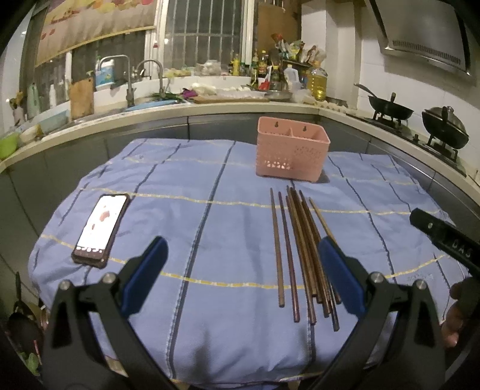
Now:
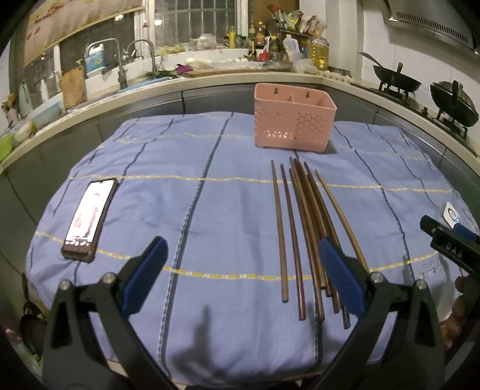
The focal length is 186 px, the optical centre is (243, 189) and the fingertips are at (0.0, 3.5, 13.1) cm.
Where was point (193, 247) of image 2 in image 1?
[202, 259]
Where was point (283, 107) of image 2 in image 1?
[283, 140]
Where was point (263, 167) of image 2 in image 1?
[263, 193]
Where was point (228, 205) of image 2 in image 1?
[232, 224]
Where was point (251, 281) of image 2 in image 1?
[253, 289]
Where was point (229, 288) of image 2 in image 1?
[233, 294]
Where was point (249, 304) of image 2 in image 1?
[250, 309]
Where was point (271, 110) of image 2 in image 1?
[272, 142]
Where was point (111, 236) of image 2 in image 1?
[123, 246]
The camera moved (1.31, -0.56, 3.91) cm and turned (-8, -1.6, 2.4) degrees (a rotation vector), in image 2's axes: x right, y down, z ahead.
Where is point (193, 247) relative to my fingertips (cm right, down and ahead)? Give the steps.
In image 1: (202, 259)
Lens distortion: small
Corrected for the turn = (202, 259) rotated by (8, 1.6, -2.4) degrees = (211, 232)
Parallax in x = 211 − 193 = 18 px
Pixels from centre = 211 − 243 = -32 px
Depth = (focal length × move right − pixels from centre × move ahead) ÷ parallax = (186 × 1.31 − (-32) × 3.91) ÷ 18 = (243.66 − (-125.12)) ÷ 18 = 368.78 ÷ 18 = 20.5 cm
Right of the camera ≈ -5.8 cm
Down from the camera ≈ 6.8 cm
From the fingertips = (right, down, depth) − fingertips = (-5.8, 6.8, 20.5) − (0.0, 3.5, 13.1) = (-5.8, 3.3, 7.4) cm
Between the fingers? no
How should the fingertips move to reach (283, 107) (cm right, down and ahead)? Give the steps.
In image 1: (283, 140)
Lens distortion: small
Corrected for the turn = (283, 140) rotated by (8, 1.6, -2.4) degrees = (288, 109)
Parallax in x = 288 − 283 = 5 px, too small to triangulate
Depth by eye ≈ 30.8 cm
Right of the camera ≈ 7.4 cm
Down from the camera ≈ -14.9 cm
From the fingertips = (right, down, depth) − fingertips = (7.4, -14.9, 30.8) − (0.0, 3.5, 13.1) = (7.4, -18.4, 17.7) cm
Between the fingers? no
